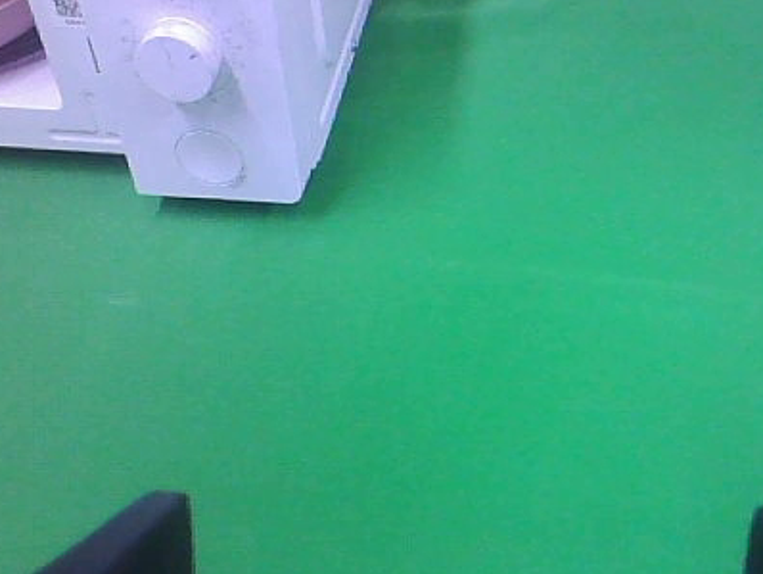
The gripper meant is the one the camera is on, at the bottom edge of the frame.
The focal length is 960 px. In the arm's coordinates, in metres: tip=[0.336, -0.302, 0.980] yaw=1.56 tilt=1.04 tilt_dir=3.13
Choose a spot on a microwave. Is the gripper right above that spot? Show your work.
Microwave: pixel (173, 29)
Spot straight below the gripper: below the image
Offset right in the image ≈ -0.134 m
Offset up in the image ≈ 0.336 m
Image right, in the arm's axes = (cos(yaw), sin(yaw)) = (cos(1.56), sin(1.56)) = (0.011, 1.000)
Image up, in the arm's axes = (-sin(yaw), cos(yaw)) = (-1.000, 0.011)
Move = offset right × image right + offset up × image up = -0.134 × (0.011, 1.000) + 0.336 × (-1.000, 0.011) = (-0.337, -0.130) m
Goal = tip + move = (0.336, -0.302) + (-0.337, -0.130) = (-0.001, -0.432) m
Distance to move = √((-0.337)² + (-0.130)²) = 0.361 m
Lined up (within 0.02 m)? 0.361 ≥ 0.02, so no
